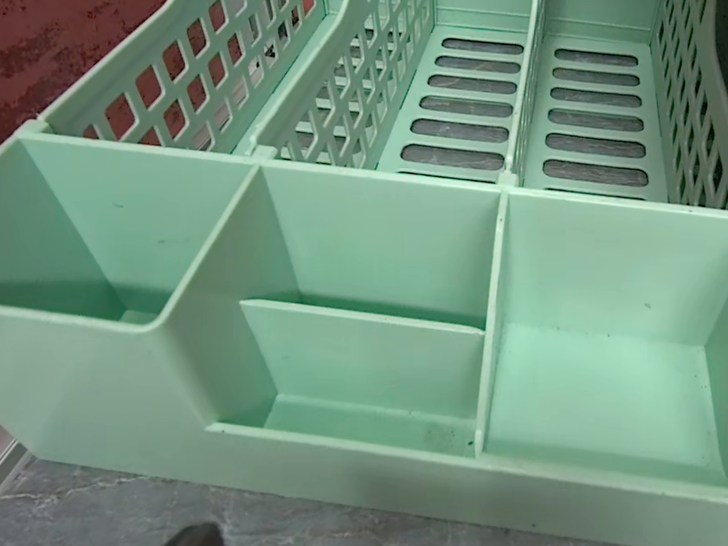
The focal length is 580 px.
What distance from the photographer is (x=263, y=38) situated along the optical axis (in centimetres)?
35.0

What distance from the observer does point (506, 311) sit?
21.3cm

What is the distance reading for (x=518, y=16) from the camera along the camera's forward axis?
392 millimetres

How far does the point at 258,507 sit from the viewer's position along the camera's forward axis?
0.224 metres

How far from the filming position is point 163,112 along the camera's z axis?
0.279 m

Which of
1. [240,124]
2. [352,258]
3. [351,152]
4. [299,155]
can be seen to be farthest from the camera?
[240,124]

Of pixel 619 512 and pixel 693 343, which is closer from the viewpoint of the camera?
pixel 619 512

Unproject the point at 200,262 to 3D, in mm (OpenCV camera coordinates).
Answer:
(-42, -4, 175)

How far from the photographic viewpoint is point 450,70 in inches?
14.86

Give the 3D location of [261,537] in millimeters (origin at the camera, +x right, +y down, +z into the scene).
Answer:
(-31, 82, 217)

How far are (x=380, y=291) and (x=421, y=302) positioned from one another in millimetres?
16

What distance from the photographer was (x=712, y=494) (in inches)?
6.07

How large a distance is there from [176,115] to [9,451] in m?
0.144

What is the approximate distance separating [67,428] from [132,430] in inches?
0.97

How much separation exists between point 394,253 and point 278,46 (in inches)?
8.35

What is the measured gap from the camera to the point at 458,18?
0.407 metres

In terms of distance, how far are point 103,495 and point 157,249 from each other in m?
0.082

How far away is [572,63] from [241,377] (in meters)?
0.291

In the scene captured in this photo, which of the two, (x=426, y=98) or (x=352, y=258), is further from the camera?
(x=426, y=98)

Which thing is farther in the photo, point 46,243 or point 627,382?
point 46,243

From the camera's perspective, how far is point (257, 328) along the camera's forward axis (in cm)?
20.5

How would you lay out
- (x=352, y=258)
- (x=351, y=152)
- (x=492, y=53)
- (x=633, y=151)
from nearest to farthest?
1. (x=352, y=258)
2. (x=351, y=152)
3. (x=633, y=151)
4. (x=492, y=53)

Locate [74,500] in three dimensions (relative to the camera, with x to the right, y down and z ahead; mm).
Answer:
(-95, 72, 239)
